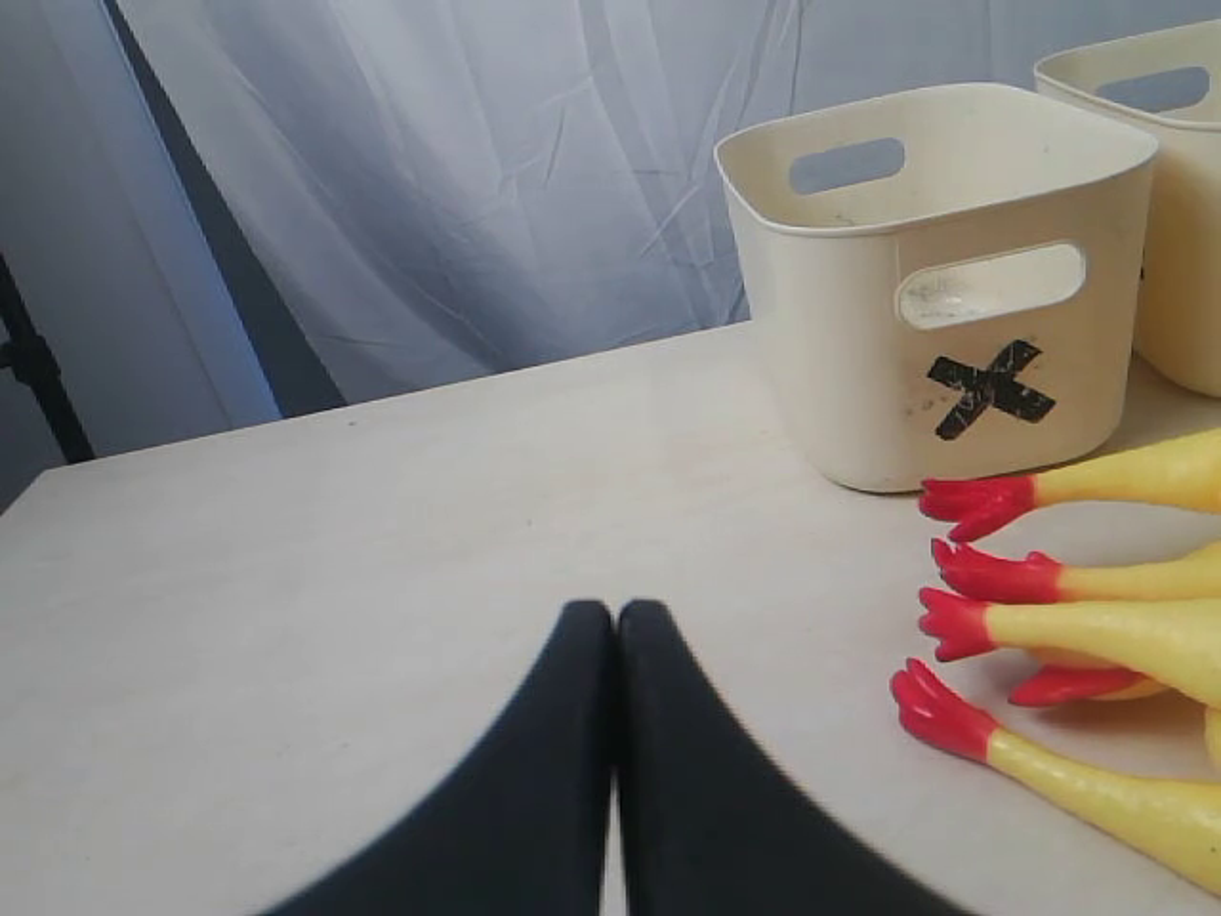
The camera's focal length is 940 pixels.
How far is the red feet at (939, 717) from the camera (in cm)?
34.8
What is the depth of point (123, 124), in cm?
90.4
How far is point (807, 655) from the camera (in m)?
0.389
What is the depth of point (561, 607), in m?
0.448
